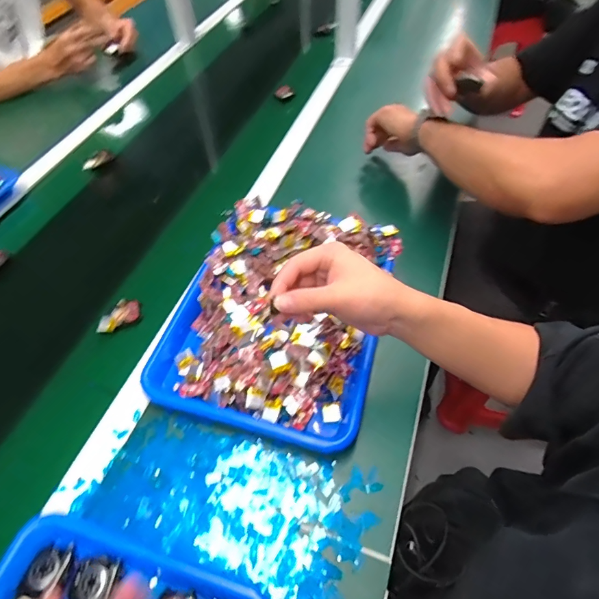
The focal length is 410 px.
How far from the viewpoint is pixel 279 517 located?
39.3 centimetres

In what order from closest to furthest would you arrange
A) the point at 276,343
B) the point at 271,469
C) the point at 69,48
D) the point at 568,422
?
the point at 568,422, the point at 271,469, the point at 276,343, the point at 69,48

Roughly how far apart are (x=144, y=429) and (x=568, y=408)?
0.416 meters

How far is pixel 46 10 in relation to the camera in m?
1.096

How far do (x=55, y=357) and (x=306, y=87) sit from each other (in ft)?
2.937

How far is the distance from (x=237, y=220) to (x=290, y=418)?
1.022 ft

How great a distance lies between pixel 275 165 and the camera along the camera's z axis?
3.543 ft

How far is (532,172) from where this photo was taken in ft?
1.486

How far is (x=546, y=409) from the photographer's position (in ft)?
1.145

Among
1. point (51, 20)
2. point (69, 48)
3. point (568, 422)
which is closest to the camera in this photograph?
point (568, 422)

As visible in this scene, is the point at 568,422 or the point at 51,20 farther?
the point at 51,20

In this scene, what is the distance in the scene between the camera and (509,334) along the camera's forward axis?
0.395 m

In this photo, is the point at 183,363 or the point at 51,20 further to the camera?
the point at 51,20

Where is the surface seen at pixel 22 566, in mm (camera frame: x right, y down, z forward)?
(-249, 241, 353)

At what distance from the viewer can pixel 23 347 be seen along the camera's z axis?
93.6 centimetres

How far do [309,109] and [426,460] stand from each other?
3.076ft

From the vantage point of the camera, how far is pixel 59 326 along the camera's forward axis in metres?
0.980

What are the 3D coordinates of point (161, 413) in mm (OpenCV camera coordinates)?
(-159, 132, 463)

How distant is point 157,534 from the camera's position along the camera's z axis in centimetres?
38.0

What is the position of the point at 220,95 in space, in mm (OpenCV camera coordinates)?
(-229, -589, 1188)

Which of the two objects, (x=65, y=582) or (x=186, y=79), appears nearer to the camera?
(x=65, y=582)

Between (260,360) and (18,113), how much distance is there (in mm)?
817

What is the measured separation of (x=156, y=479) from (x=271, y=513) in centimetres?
12.7
